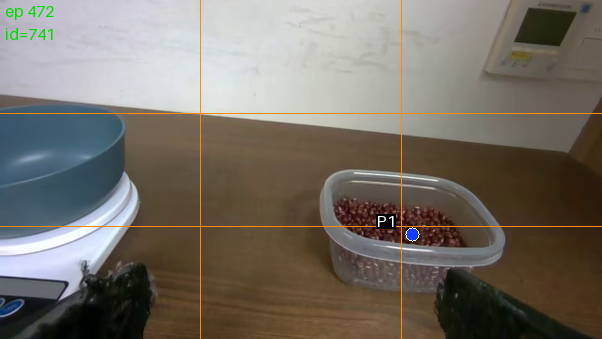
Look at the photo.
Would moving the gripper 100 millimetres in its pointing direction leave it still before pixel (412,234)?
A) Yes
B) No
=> A
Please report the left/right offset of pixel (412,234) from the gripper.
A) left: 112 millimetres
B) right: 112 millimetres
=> B
